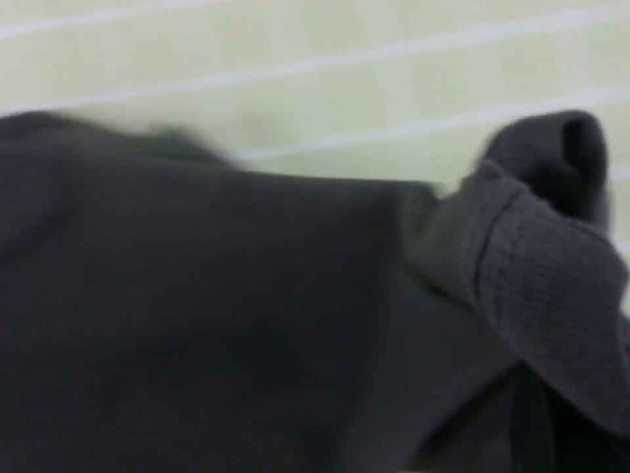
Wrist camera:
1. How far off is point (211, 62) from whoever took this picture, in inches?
Somewhere near 12 inches.
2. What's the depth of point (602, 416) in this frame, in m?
Approximately 0.08 meters.
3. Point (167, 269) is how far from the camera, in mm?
Around 263 millimeters.
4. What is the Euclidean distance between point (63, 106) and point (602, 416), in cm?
approx 30 centimeters
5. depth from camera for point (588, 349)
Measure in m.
Approximately 0.08 meters.
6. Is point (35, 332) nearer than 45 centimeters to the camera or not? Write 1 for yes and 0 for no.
1
